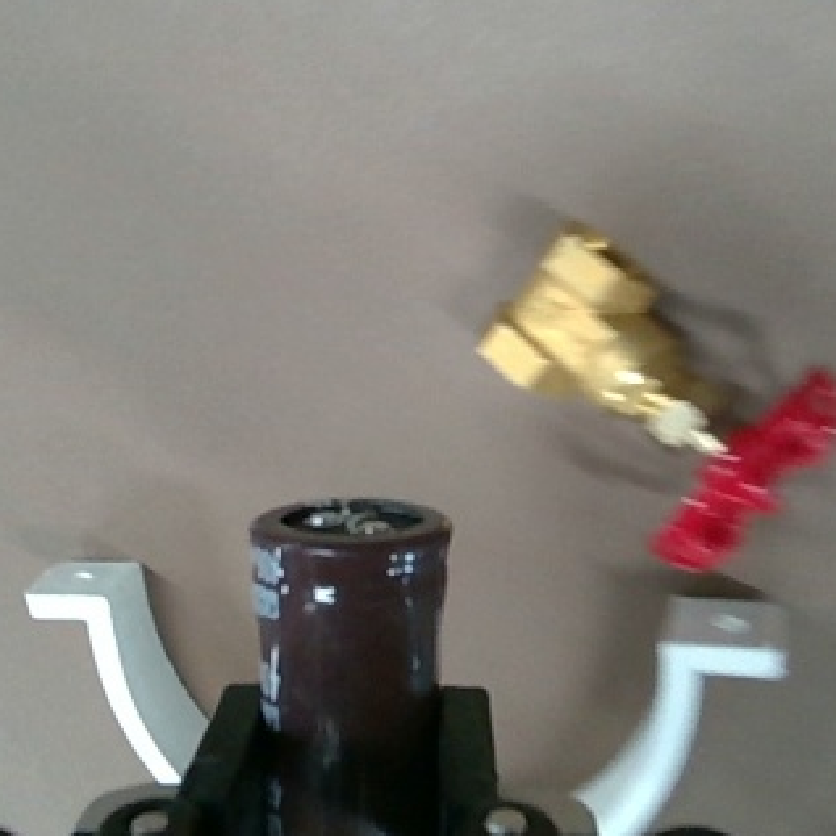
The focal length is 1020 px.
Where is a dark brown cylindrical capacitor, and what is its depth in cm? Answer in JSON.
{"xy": [348, 674], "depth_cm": 13.8}
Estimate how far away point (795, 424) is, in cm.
19.4
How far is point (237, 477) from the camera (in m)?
0.279
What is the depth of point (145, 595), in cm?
29.8
